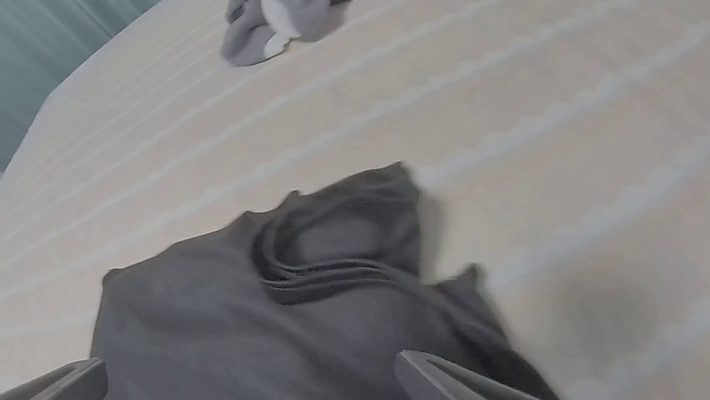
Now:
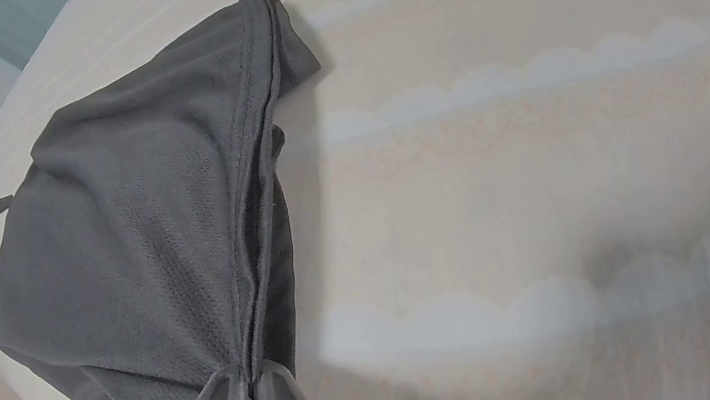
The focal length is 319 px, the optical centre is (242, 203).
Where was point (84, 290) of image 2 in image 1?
out of view
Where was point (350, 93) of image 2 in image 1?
[514, 235]
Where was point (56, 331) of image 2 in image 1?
out of view
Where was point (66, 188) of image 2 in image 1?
[218, 340]
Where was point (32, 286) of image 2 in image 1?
out of view
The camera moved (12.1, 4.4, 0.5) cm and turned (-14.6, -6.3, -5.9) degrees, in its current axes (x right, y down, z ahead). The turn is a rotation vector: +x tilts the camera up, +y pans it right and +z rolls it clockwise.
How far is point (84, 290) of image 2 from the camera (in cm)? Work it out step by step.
Match in image 1: out of view, so can't triangulate
Estimated depth ≈ 15.1 cm
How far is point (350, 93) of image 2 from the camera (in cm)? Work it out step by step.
Match in image 1: (514, 235)
Lens distortion: too large to triangulate
Estimated depth ≈ 12.3 cm
